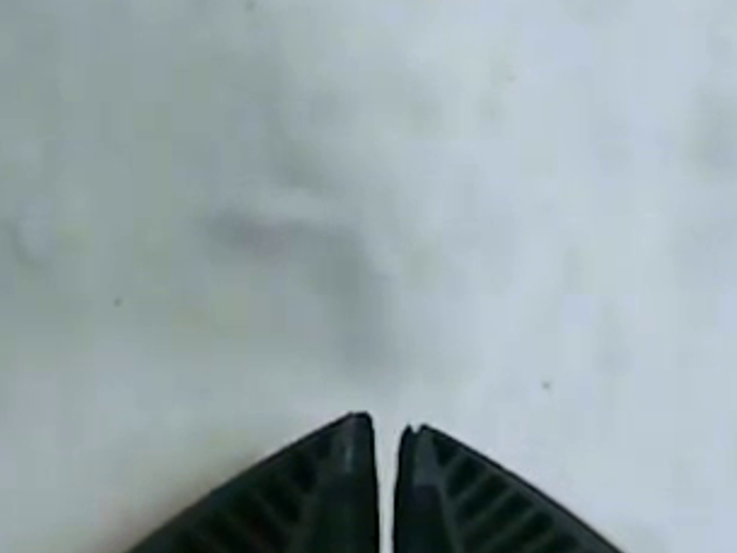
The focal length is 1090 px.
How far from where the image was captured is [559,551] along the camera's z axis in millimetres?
102

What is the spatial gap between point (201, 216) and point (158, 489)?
37 mm

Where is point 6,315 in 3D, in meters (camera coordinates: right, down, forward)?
(-0.044, 0.005, 0.135)

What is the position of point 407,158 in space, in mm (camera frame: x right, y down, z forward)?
(4, -14, 125)

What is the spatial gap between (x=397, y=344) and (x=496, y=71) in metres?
0.03

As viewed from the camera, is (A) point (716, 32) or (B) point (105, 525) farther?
(B) point (105, 525)

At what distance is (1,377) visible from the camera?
0.14 m

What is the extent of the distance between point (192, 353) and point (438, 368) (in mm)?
30

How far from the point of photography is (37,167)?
0.13 metres

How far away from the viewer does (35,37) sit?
12.5 centimetres

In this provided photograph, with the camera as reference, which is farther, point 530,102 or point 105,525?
point 105,525

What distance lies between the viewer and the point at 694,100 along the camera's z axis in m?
0.12

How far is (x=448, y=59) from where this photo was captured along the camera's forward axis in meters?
0.12

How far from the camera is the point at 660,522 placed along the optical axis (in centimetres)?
13.5

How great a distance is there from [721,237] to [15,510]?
9.4 centimetres

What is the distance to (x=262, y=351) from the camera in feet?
0.44

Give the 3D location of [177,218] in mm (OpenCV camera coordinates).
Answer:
(-22, -7, 129)

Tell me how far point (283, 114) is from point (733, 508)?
0.240 feet

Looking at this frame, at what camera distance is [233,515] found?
10.9cm
